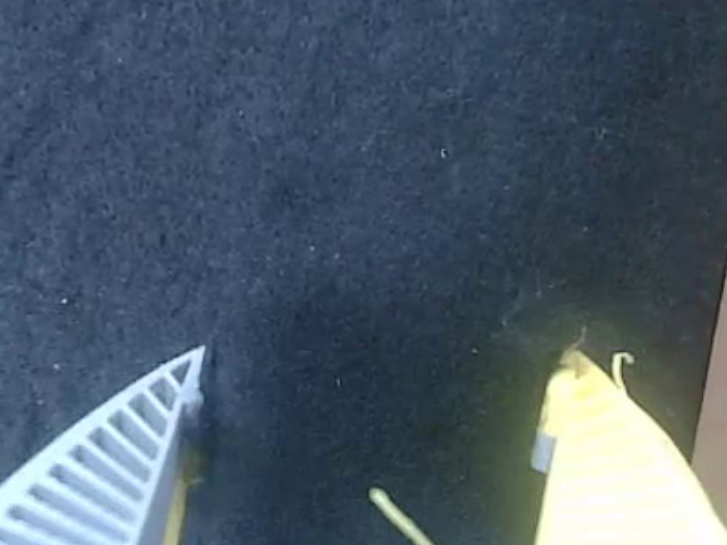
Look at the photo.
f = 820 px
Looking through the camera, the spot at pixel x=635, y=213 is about 15.9 cm away.
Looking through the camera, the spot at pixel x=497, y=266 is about 15.5 cm away.
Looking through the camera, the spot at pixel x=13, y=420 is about 14.2 cm away.
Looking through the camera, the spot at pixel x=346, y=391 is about 15.1 cm away.
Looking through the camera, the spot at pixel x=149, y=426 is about 11.4 cm away.
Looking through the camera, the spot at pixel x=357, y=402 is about 15.1 cm away.
